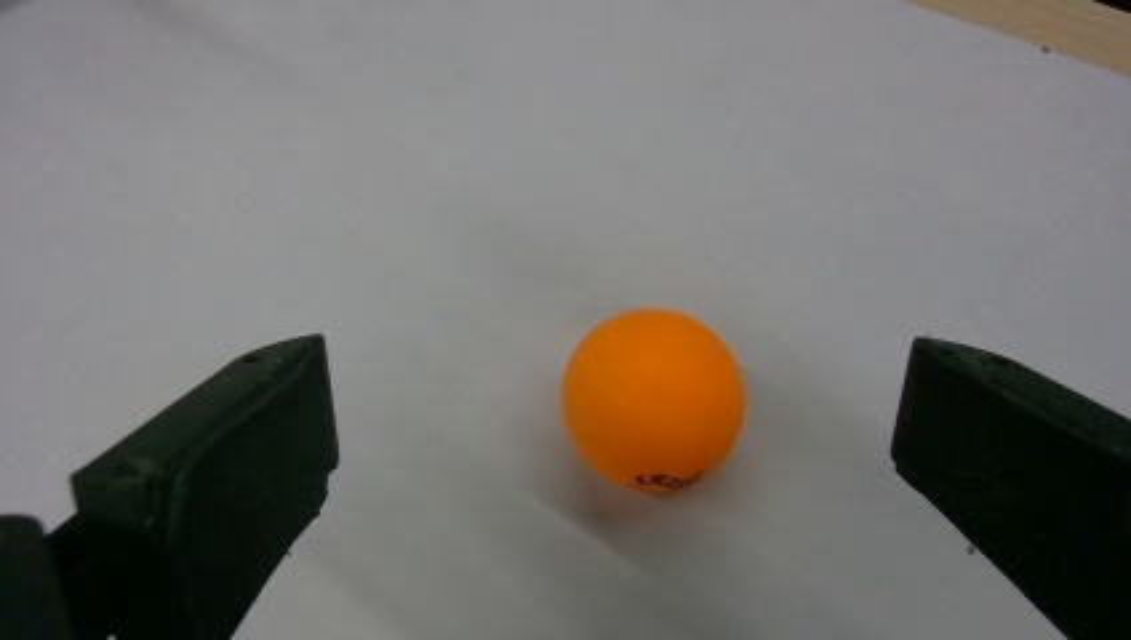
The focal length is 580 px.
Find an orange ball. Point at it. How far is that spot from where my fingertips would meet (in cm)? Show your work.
Where the fingertips would meet: at (610, 353), depth: about 11.2 cm
Orange ball: at (654, 401), depth: about 11.1 cm
Ahead = object depth - fingertip depth = 11.1 - 11.2 = -0.1 cm
Right of the fingertips: about 0.8 cm
Down from the fingertips: about 0.9 cm
Straight-line distance = sqrt(ahead^2 + right^2 + down^2) = sqrt((-0.1)^2 + 0.8^2 + 0.9^2) = 1.2 cm
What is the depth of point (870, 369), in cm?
15.5
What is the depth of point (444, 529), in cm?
13.4
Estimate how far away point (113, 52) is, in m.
0.212
